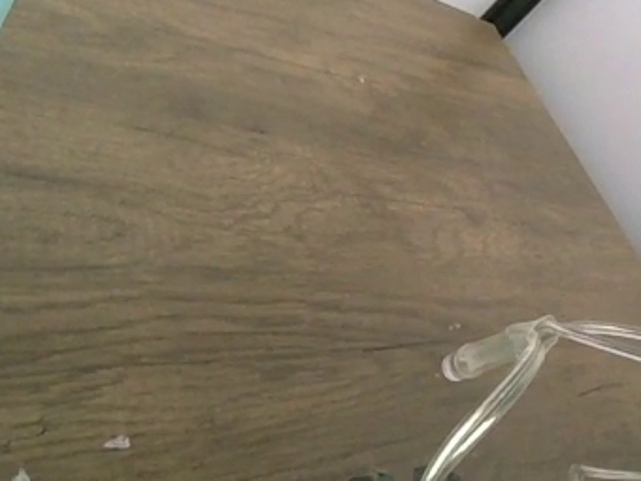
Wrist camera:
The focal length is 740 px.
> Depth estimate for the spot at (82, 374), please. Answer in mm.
Approximately 305mm
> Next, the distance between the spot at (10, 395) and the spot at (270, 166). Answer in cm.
Approximately 22cm
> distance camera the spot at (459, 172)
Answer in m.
Approximately 0.59m
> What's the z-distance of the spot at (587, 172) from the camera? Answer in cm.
Approximately 76cm
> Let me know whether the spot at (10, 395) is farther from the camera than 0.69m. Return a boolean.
False
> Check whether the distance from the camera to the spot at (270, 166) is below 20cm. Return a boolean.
False
